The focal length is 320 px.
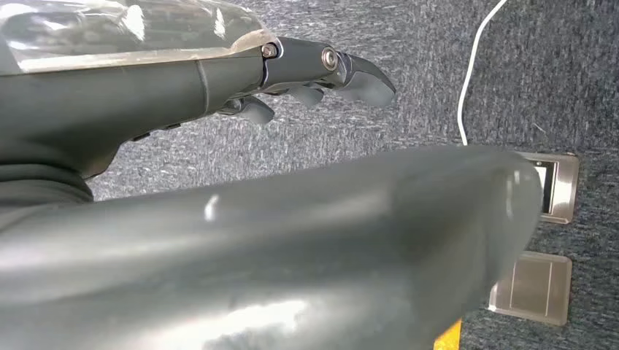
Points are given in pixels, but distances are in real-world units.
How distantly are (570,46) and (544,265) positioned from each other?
1.202 ft

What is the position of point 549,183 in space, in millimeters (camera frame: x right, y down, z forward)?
(398, 9, 520)

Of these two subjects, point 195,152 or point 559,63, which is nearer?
point 559,63

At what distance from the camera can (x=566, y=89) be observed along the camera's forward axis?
516mm

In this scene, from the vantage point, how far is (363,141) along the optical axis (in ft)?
2.022

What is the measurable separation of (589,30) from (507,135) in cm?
20.2

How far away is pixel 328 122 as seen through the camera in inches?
25.05

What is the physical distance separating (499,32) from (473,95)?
0.116 meters

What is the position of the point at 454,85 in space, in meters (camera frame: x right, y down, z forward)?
(0.260, -0.168, 0.567)

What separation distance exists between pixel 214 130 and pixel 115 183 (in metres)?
0.319

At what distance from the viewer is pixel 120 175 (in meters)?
0.796

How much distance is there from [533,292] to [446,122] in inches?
12.81

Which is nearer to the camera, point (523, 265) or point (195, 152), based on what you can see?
point (523, 265)

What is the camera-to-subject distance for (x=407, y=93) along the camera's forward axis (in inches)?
23.28

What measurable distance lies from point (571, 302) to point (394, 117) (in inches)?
16.87

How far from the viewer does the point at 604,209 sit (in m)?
0.503

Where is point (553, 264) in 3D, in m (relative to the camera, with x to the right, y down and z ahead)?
(0.404, 0.144, 0.518)

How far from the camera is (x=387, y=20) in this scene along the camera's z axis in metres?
0.601

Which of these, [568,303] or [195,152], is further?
[195,152]

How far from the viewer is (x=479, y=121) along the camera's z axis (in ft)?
1.822

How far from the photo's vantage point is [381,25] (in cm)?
60.5
